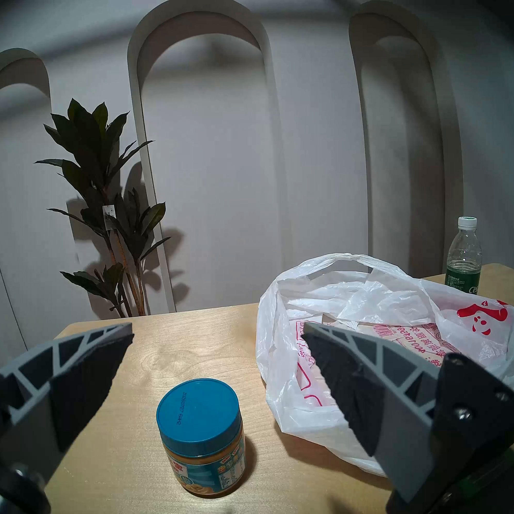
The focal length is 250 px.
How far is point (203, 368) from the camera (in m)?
0.393
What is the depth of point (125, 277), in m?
1.453
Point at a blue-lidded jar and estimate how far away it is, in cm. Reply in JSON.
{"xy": [198, 416], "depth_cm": 20.1}
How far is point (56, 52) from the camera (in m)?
1.199
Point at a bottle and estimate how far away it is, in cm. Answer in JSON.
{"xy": [465, 254], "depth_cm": 35.7}
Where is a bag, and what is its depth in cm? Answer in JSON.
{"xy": [384, 298], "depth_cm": 43.3}
